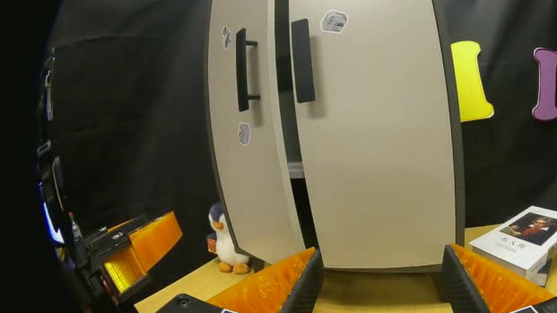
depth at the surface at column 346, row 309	52.2 cm
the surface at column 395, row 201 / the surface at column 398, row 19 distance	29.2 cm
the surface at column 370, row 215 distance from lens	39.1 cm
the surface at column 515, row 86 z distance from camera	63.1 cm
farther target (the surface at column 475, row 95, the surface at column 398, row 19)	The surface at column 475, row 95
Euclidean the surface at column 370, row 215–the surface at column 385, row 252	7.3 cm
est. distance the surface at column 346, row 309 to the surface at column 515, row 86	87.2 cm
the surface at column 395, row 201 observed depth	37.0 cm
